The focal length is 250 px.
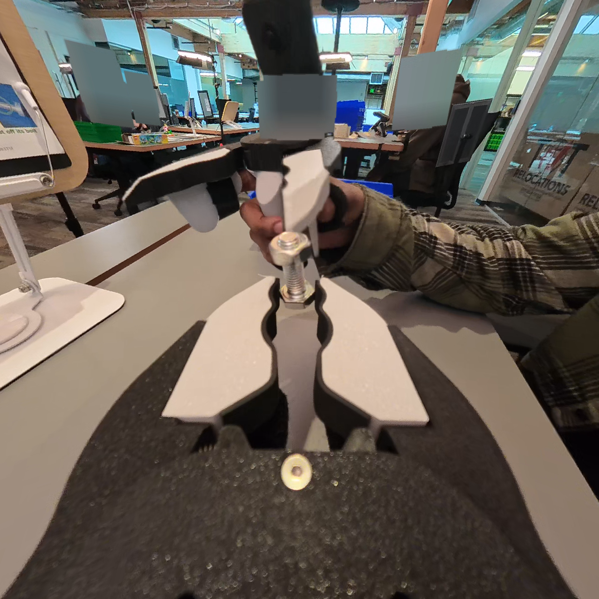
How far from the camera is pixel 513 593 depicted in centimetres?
3.7

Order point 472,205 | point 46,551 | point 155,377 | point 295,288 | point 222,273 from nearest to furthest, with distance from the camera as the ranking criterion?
point 46,551
point 155,377
point 295,288
point 222,273
point 472,205

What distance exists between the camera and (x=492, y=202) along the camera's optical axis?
11.755 ft

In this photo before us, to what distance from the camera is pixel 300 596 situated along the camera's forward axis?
0.036 metres

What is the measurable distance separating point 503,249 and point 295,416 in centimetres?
30.1

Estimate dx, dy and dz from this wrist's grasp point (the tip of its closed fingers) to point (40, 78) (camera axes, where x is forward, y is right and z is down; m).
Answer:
(0.124, -0.275, -0.226)

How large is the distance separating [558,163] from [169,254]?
3.975 m

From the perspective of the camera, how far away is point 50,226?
7.761 ft

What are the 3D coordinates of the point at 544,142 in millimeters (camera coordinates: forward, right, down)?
(2891, 2816, -1807)

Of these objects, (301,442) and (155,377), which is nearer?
(155,377)

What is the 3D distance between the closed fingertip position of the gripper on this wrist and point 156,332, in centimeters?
24.7

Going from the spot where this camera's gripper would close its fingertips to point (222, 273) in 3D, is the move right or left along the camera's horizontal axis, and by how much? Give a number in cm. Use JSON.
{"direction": "left", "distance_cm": 13.1}

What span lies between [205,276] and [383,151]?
156.7cm

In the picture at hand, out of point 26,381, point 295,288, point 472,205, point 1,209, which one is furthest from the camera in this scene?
point 472,205

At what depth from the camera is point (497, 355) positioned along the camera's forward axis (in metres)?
0.303

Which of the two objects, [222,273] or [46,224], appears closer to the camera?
[222,273]

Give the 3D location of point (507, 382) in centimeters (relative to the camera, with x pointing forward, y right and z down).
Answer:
(27.2, 22.5, 9.0)

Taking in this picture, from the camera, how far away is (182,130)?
2.858 m

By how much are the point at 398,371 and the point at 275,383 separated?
37 millimetres

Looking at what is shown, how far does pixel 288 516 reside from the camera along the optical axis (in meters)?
0.044

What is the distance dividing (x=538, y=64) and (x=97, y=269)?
178.58 inches

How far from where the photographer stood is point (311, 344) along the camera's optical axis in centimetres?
30.6

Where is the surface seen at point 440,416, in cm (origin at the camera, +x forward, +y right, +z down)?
(6.4, 3.6, 3.0)

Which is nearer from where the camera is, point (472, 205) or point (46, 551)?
point (46, 551)

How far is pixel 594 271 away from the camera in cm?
26.2

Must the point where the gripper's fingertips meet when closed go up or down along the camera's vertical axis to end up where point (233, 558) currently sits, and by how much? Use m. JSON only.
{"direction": "down", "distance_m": 0.050}

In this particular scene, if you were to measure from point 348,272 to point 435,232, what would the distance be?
4.40 inches
